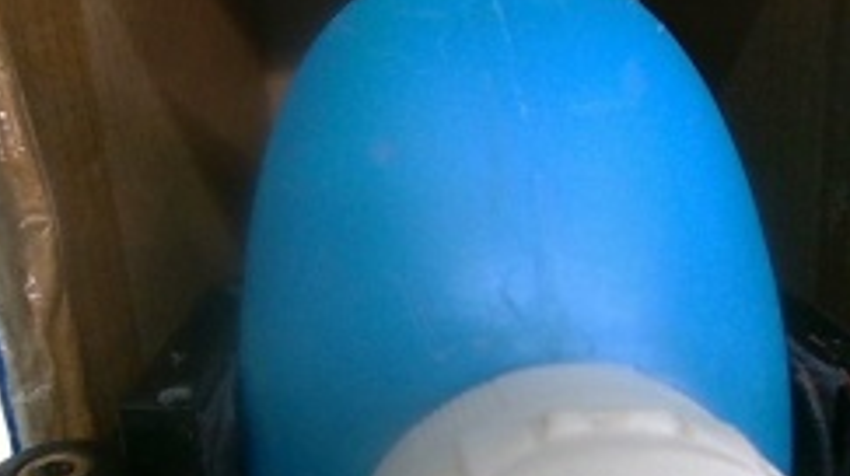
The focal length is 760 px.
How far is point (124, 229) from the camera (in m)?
0.092
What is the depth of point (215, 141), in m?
0.138
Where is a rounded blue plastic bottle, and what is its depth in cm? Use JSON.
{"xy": [505, 229], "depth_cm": 7.1}
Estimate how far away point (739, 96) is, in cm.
11.9
